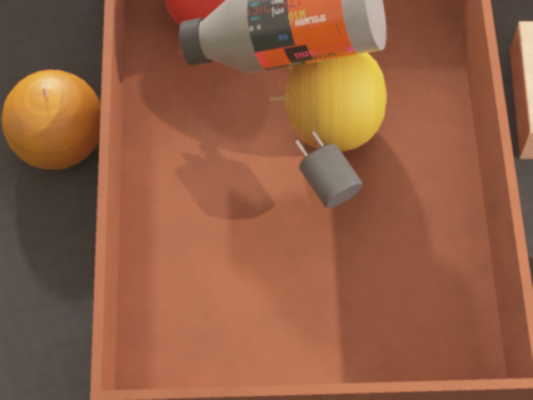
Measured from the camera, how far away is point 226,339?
785 mm

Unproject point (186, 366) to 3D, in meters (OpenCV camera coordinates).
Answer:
(-0.051, 0.106, 0.776)

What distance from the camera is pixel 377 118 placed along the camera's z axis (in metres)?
0.81

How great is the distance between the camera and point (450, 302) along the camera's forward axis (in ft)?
2.62

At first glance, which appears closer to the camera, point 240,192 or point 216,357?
point 216,357

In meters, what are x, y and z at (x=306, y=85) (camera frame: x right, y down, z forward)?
(0.026, -0.075, 0.798)

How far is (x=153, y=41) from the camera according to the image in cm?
89.3

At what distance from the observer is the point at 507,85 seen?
881 millimetres

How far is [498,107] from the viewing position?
0.78 meters

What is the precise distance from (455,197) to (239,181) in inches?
5.84

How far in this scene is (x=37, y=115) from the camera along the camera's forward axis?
79.6cm

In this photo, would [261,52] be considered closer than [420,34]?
Yes

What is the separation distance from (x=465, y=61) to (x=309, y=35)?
0.17m

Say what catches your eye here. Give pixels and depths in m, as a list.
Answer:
- bottle (283, 32): 0.768 m

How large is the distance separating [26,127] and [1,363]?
0.15 m

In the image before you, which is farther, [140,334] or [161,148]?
[161,148]

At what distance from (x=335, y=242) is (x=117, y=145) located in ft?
0.53

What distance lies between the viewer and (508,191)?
0.76m
